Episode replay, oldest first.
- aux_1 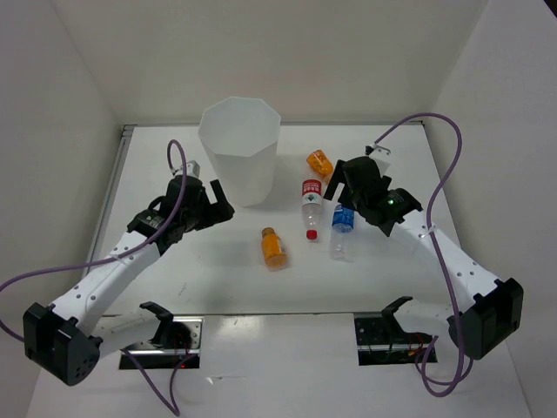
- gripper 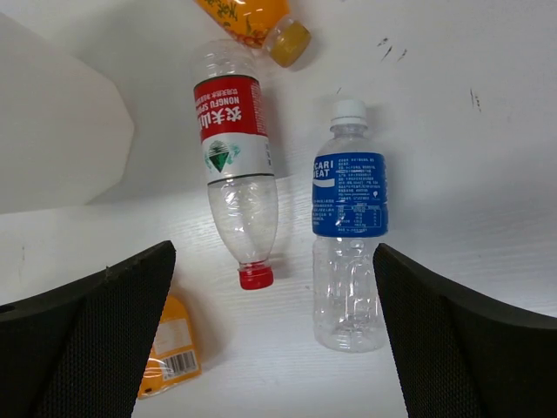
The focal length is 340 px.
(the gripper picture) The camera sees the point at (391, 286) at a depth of 4.8 inches.
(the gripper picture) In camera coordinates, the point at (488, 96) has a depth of 11.8 inches.
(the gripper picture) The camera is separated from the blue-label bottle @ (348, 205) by 11.0 inches.
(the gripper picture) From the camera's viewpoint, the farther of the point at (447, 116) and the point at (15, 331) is the point at (447, 116).
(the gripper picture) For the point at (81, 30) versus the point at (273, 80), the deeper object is the point at (81, 30).
